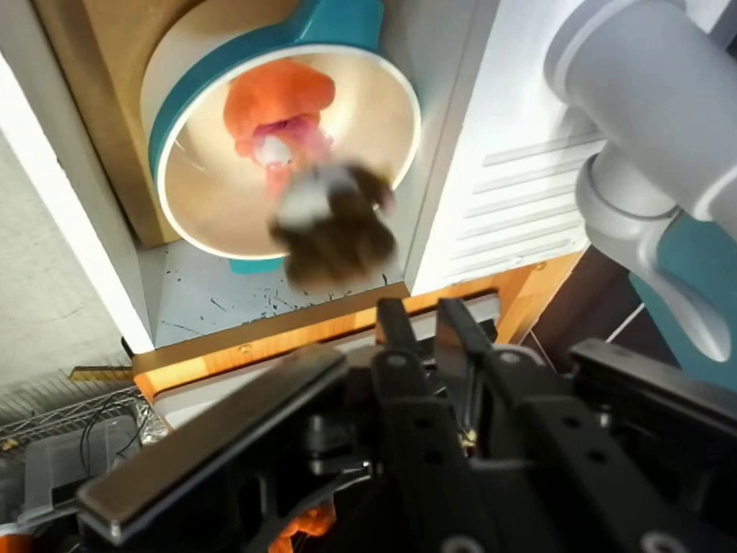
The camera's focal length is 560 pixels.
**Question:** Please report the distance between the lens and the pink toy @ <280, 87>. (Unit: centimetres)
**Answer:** 25 centimetres

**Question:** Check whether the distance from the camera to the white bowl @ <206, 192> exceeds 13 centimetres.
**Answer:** yes

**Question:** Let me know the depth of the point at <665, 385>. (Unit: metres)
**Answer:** 0.12 metres

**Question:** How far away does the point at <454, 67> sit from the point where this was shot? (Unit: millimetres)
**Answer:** 223 millimetres

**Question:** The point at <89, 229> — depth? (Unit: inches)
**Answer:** 8 inches

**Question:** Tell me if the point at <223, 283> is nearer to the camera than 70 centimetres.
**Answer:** yes

